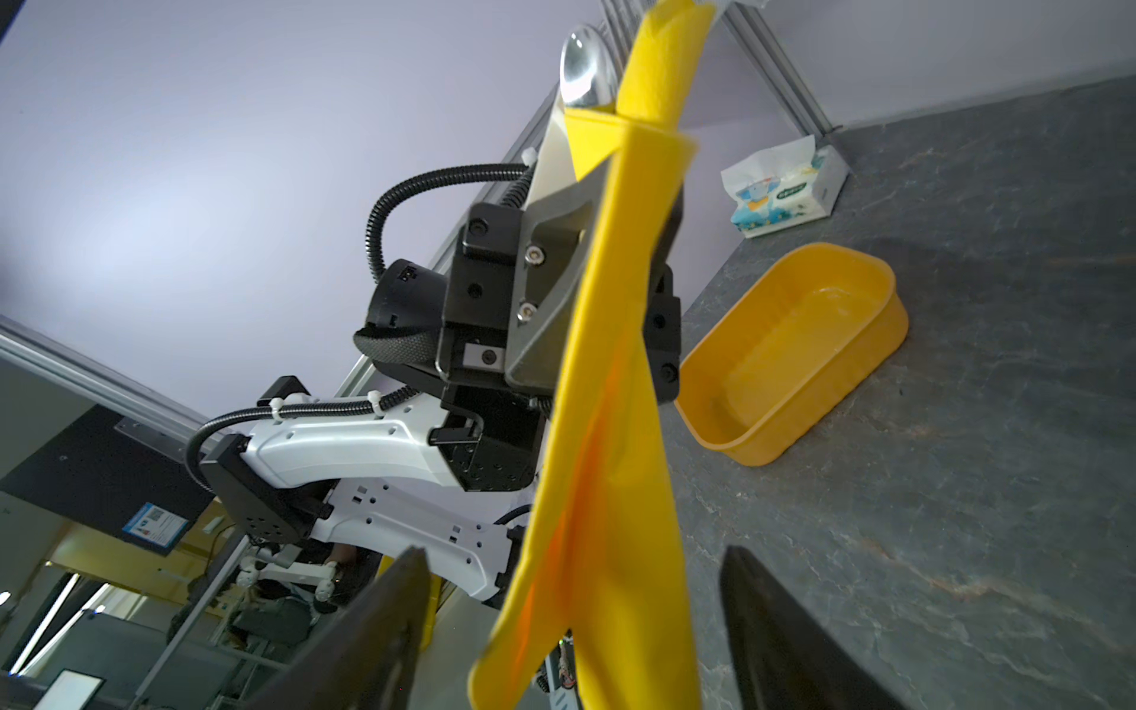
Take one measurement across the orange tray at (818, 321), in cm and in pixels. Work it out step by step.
Physical size ≈ 16.3 cm
Edges: (741, 298), (838, 402)
Size in pixels = sqrt((838 - 741)^2 + (402 - 298)^2) = 142 px
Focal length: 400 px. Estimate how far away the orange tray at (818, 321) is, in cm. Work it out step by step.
Distance from the camera = focal length * physical size / size in pixels = 400 * 16.3 / 142 = 45.9 cm
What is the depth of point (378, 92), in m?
0.572
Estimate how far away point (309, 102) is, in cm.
55.9
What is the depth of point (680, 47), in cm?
10.2
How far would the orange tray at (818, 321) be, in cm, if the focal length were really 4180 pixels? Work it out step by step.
Distance from the camera = focal length * physical size / size in pixels = 4180 * 16.3 / 142 = 479.8 cm
